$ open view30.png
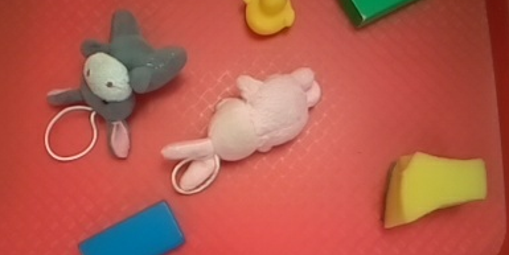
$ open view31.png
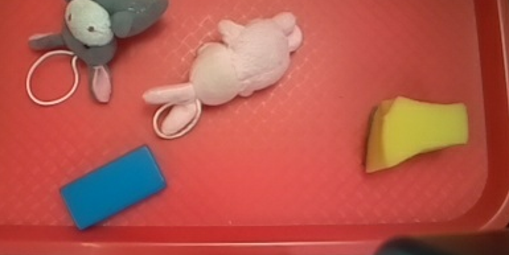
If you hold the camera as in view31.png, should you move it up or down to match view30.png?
up

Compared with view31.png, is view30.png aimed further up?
yes

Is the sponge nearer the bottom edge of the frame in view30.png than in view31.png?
yes

